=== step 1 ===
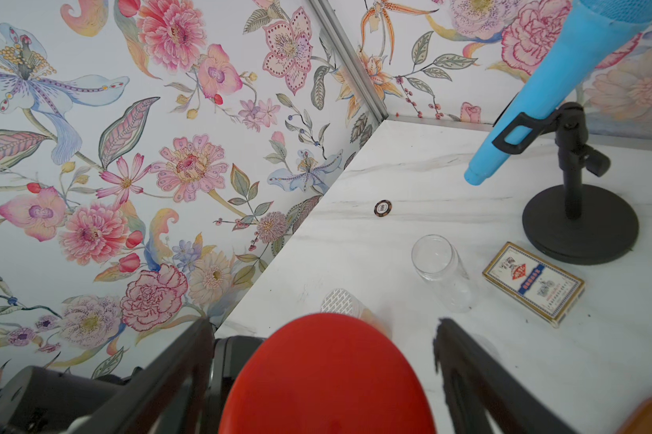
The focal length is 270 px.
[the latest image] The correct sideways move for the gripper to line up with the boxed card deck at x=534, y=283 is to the right.
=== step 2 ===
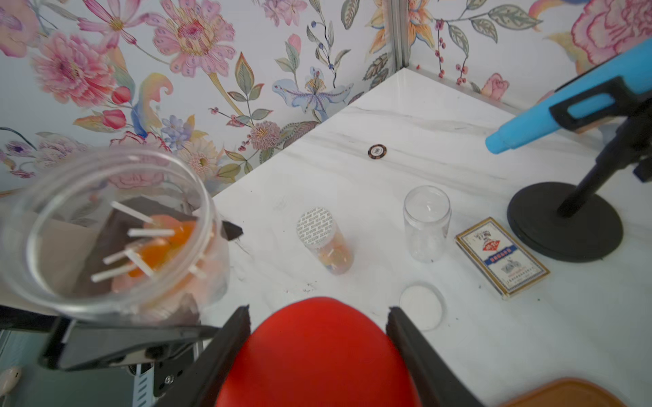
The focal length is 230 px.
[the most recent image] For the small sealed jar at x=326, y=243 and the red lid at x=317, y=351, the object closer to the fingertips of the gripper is the red lid.
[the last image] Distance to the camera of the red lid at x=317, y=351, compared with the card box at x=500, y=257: closer.
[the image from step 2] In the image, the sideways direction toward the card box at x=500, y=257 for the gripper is right.
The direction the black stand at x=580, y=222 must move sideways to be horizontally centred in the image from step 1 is left.
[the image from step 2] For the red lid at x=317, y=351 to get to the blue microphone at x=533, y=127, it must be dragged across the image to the right.
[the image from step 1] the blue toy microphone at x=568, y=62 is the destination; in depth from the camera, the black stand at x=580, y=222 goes closer
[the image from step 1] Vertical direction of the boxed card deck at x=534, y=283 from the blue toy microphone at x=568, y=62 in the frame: down
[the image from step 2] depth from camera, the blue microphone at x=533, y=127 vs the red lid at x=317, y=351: farther
